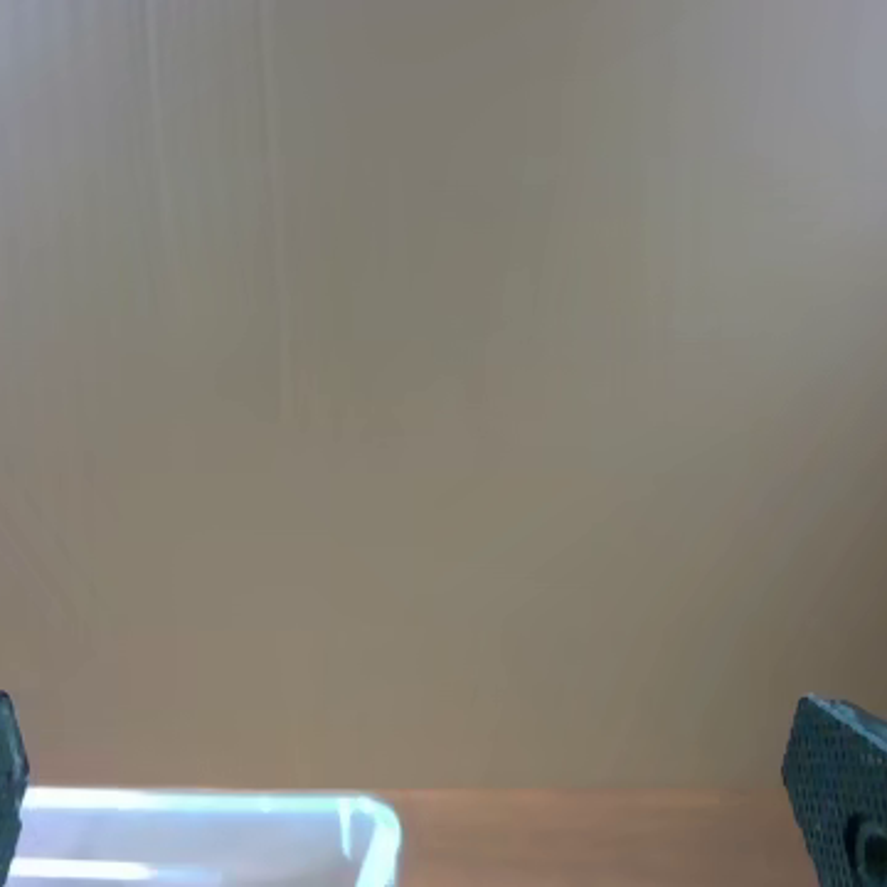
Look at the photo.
Is the container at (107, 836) sitting left or right of the fingertips? Reply in plain English. It's left for the container.
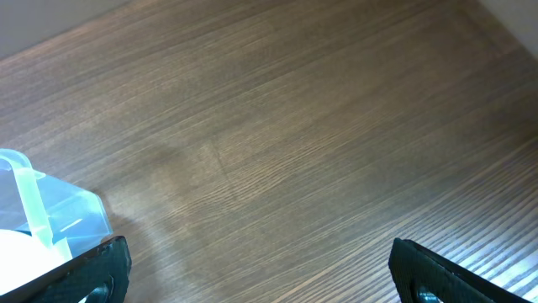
Is the container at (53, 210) sitting left or right of the fingertips? Reply in plain English. It's left for the container.
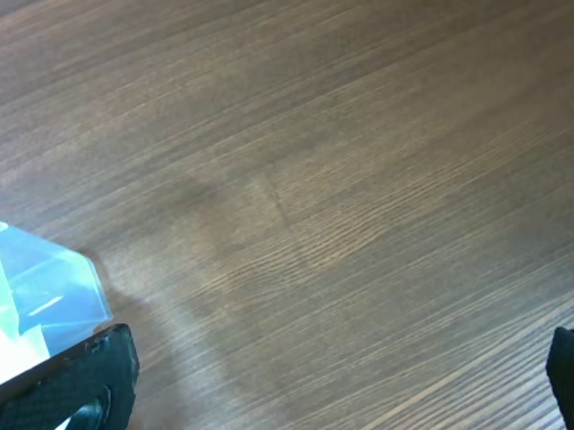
Is the container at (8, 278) sitting left or right of the fingertips? Reply in plain English. It's left for the container.
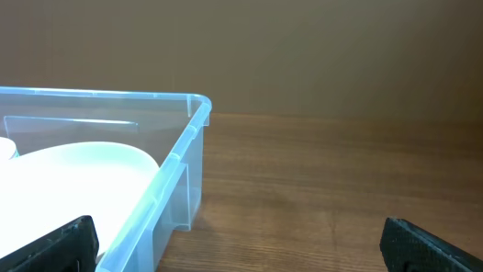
Is the container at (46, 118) sitting left or right of the fingertips? Reply in plain English. It's left for the container.
